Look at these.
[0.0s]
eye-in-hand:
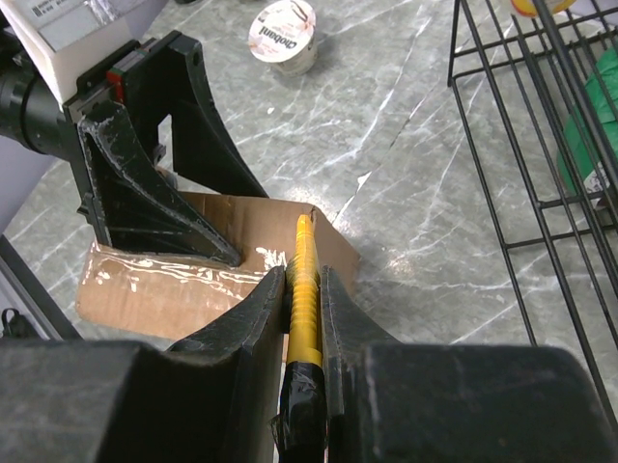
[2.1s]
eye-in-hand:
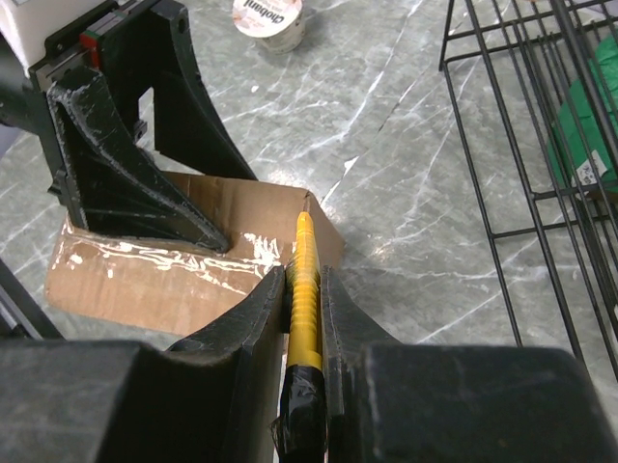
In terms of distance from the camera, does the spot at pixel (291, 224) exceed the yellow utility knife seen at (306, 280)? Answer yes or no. Yes.
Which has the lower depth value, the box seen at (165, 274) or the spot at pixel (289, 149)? box seen at (165, 274)
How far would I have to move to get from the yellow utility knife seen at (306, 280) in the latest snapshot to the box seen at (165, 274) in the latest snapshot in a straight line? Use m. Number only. 0.138
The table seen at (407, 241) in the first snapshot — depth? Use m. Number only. 0.434
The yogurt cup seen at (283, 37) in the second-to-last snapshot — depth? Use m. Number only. 0.494
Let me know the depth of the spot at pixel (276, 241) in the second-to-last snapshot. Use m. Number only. 0.245
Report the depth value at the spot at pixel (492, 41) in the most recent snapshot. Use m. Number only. 0.437
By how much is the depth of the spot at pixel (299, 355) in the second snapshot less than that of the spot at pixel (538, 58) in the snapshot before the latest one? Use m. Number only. 0.336
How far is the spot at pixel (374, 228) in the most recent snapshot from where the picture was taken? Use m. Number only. 0.433
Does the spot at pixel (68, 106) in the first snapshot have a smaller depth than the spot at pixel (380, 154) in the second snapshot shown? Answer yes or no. Yes.
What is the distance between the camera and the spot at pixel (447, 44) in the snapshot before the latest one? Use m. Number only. 0.475
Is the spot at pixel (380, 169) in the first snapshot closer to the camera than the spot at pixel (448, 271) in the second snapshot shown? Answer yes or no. No.
